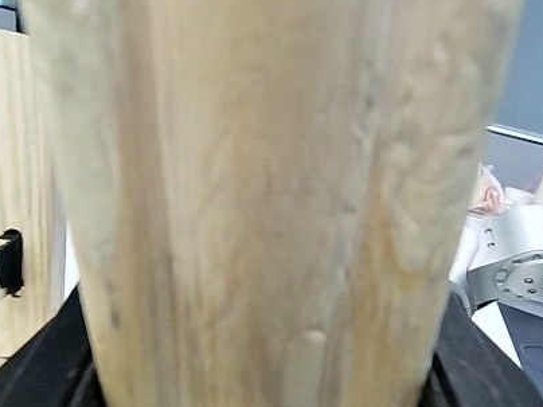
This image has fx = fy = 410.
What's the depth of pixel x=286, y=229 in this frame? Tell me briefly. Pixel x=286, y=229 has a depth from the camera of 2.4 inches.
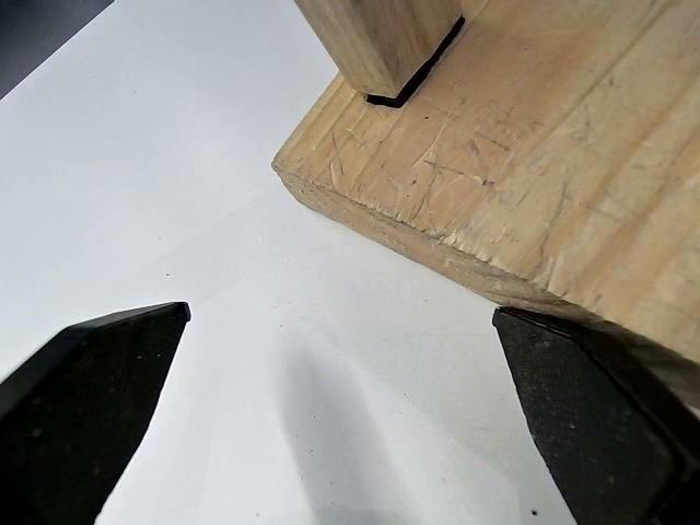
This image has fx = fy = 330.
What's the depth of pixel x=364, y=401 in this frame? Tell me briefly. Pixel x=364, y=401 has a depth from the camera of 4.3 inches.
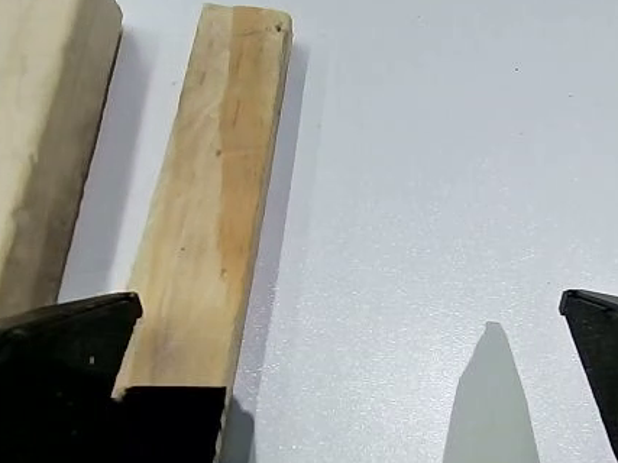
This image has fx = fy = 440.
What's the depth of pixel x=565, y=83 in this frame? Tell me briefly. Pixel x=565, y=83 has a depth from the camera of 6.5 inches.
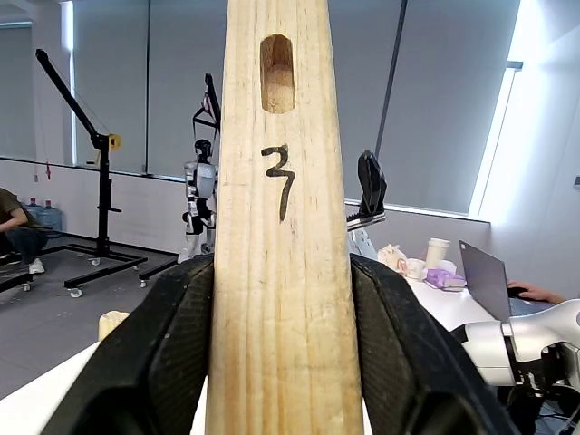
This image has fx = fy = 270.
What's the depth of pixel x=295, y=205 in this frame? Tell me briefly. Pixel x=295, y=205 has a depth from the camera of 3.3 inches.
